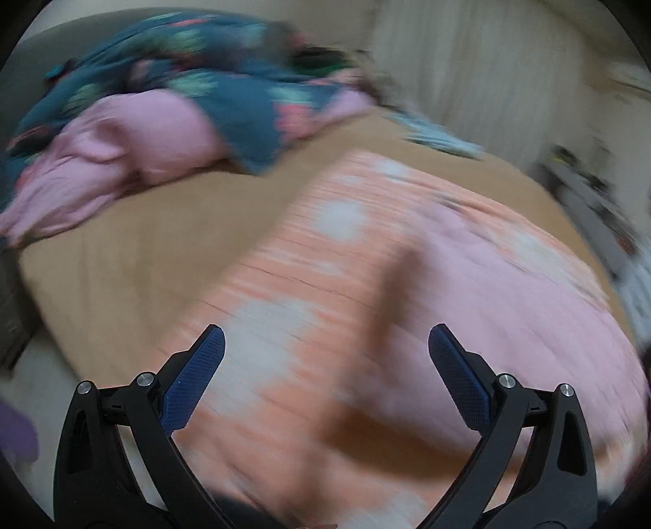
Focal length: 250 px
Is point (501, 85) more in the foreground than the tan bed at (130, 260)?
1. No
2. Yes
1

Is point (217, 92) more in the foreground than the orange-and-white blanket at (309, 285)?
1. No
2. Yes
1

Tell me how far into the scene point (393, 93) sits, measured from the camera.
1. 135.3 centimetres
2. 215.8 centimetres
2

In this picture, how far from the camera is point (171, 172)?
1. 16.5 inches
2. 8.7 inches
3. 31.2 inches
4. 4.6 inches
1

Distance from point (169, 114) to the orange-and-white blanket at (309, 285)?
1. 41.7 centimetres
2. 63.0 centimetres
1

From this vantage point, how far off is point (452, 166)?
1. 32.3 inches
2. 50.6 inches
1

